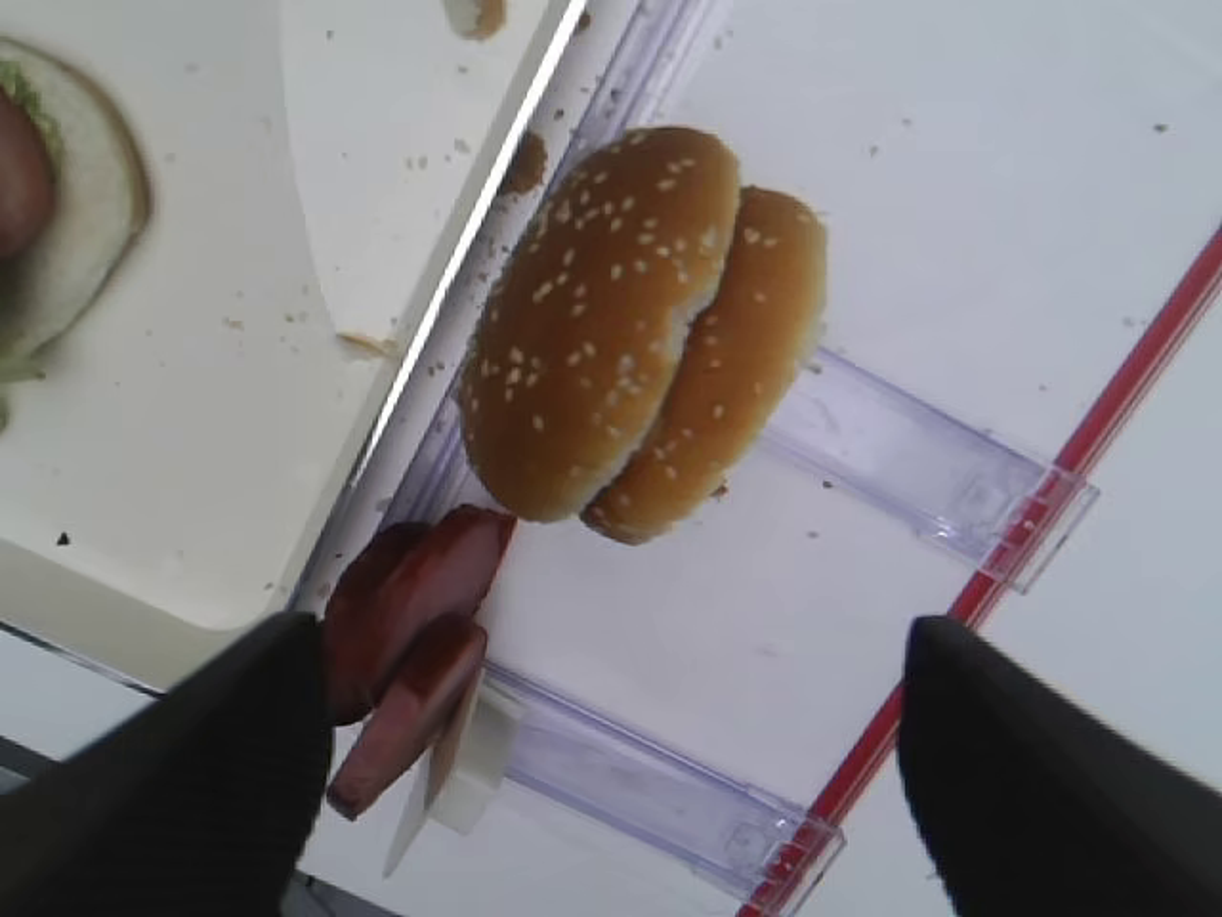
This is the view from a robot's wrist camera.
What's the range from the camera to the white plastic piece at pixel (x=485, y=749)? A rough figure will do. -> About 0.27 m from the camera.
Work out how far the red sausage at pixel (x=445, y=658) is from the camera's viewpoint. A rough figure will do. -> Somewhere near 0.24 m.
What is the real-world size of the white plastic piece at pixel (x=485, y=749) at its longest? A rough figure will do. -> Best guess, 0.04 m.
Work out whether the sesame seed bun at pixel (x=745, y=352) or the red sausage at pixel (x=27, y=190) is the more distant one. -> The red sausage is the more distant one.
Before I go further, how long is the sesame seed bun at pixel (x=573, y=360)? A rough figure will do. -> That's around 0.08 m.
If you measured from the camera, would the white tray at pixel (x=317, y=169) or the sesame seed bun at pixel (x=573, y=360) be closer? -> The sesame seed bun is nearer.
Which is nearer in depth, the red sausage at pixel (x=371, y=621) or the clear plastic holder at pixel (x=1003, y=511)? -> It looks like the red sausage is nearer.
